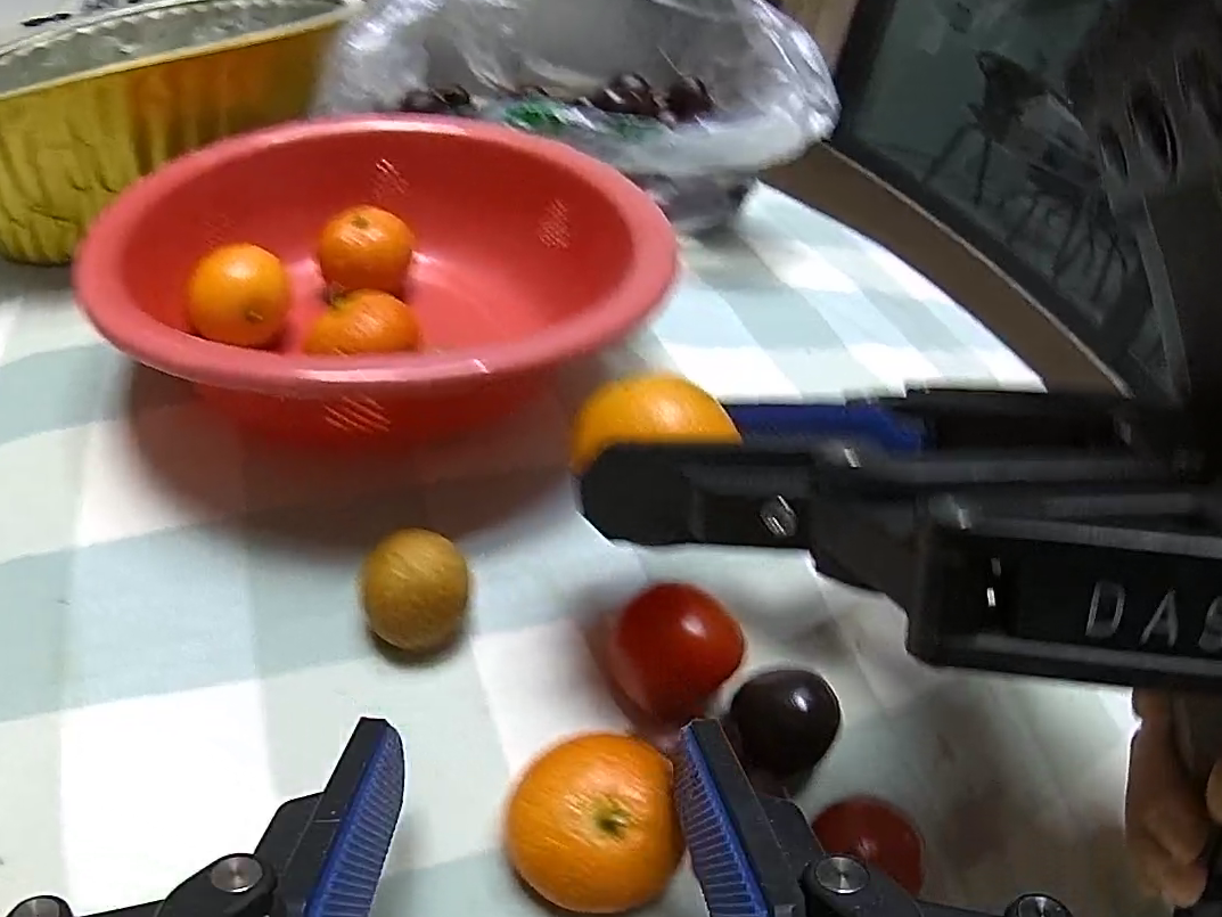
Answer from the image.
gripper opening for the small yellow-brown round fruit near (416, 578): 2.5 cm
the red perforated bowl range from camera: 26.5 cm
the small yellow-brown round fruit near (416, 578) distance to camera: 15.9 cm
